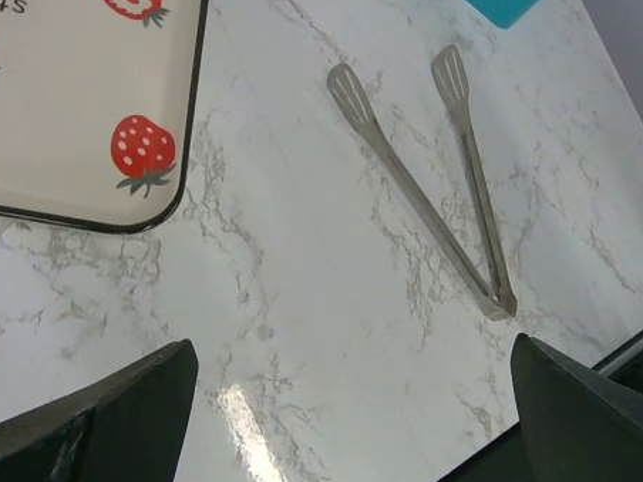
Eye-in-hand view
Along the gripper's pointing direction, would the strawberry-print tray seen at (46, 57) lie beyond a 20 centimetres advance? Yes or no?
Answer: Yes.
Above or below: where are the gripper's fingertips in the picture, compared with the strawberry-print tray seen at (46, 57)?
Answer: Below.
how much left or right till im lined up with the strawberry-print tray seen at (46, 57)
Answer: Left by 218 millimetres.
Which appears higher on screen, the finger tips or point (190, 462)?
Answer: The finger tips.
